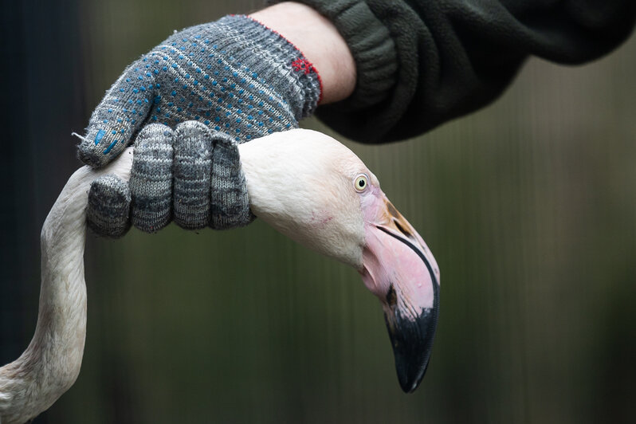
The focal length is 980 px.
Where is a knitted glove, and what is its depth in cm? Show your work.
Location: (207, 88)
Endpoints: (92, 116), (310, 64)
Apparent size = √((310 - 92)² + (116 - 64)²) = 224 px
True size ≈ 12.3 cm
Depth = focal length · true size / apparent size = 980 · 12.3 / 224 = 53.8 cm
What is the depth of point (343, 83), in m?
0.625
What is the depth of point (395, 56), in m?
0.633
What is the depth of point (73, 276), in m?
0.506
